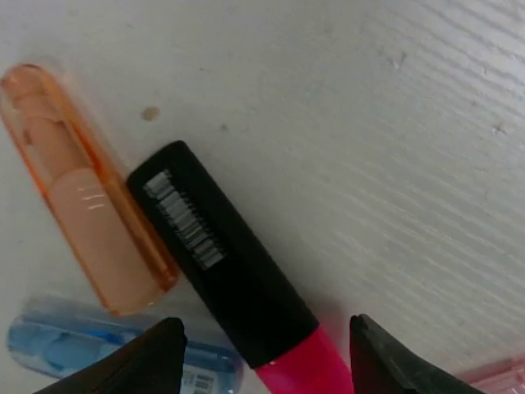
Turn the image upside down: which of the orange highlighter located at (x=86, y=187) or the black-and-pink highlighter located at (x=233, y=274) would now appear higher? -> the black-and-pink highlighter
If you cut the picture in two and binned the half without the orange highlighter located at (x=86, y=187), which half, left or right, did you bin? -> right
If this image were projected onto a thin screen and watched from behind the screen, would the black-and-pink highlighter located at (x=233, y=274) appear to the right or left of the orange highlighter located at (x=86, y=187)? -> left
